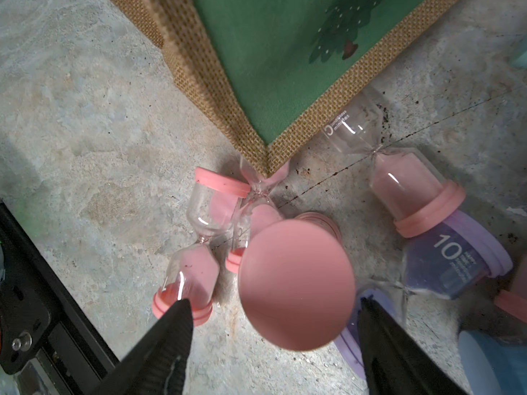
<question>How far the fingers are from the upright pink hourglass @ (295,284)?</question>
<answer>About 1.7cm straight-line.</answer>
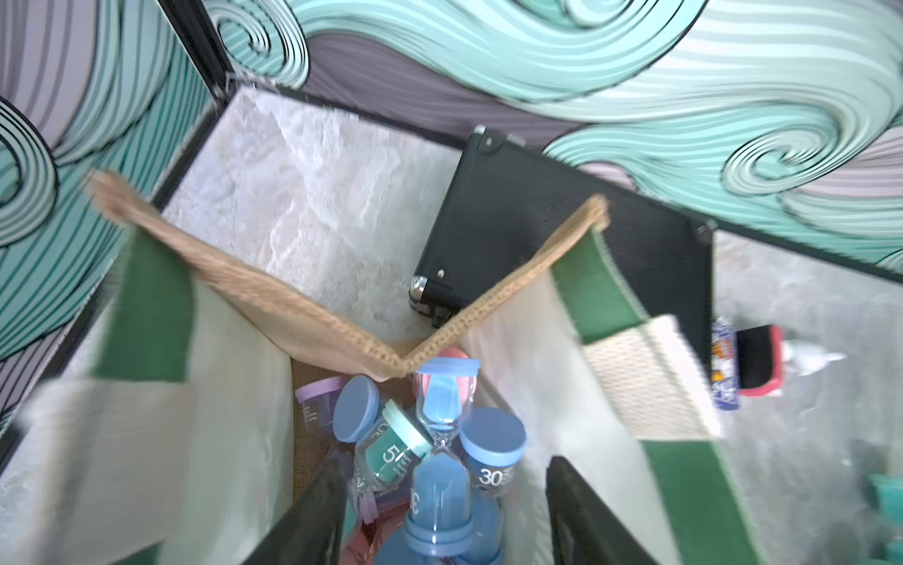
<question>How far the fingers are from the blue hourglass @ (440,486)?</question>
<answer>About 10.3cm straight-line.</answer>
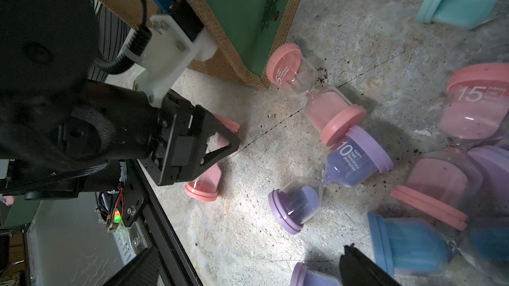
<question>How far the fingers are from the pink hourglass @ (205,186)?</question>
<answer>About 15.8cm straight-line.</answer>
